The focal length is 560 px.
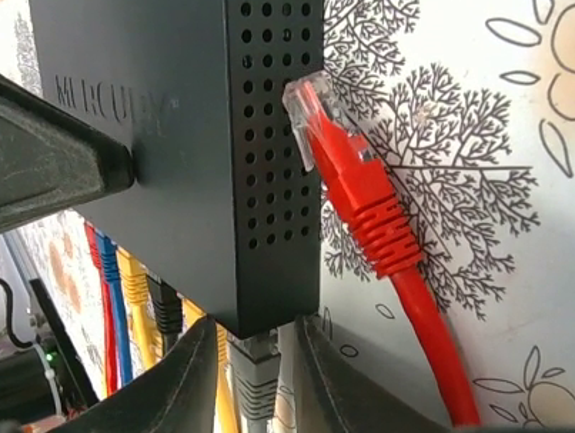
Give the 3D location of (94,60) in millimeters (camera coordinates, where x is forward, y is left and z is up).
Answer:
(175, 60, 48)

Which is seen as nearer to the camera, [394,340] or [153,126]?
[394,340]

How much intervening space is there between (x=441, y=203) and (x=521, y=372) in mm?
34

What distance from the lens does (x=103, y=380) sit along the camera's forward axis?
36.9 cm

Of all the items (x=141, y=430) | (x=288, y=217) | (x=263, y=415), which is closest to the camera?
(x=141, y=430)

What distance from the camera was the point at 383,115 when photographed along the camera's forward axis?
0.117 m

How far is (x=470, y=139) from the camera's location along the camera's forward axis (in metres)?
0.101

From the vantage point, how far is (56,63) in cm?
21.0

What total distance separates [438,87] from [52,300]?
17.46 inches

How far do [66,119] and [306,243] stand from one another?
0.085 metres

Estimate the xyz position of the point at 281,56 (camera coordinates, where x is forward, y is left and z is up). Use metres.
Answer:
(0.120, 0.001, 0.033)

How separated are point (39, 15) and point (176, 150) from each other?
0.115 meters

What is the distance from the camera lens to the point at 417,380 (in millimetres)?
123

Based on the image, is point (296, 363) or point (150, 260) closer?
point (296, 363)

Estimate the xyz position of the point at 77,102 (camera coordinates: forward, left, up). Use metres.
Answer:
(0.198, 0.074, 0.040)

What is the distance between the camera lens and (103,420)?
0.076 m

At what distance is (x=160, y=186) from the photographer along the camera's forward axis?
154 millimetres

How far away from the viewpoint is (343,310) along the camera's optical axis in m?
0.139

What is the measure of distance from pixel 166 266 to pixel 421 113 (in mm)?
88

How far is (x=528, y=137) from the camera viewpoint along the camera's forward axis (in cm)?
9.2

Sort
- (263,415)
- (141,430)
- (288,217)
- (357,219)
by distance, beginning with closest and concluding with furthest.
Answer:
(141,430) → (357,219) → (288,217) → (263,415)

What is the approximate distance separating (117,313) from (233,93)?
16.7cm

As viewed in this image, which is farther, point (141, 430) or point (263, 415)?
point (263, 415)
